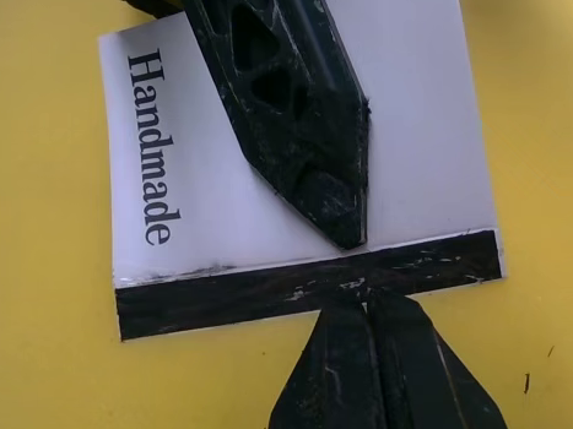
Q: How long is the black strip physically?
a. 5.3 inches
b. 8.5 inches
c. 2.0 inches
d. 3.3 inches
A: d. 3.3 inches
Q: Please tell me the depth of the black strip as seen from the camera.
a. 8.2 inches
b. 2.9 inches
c. 4.1 inches
d. 5.8 inches
A: c. 4.1 inches
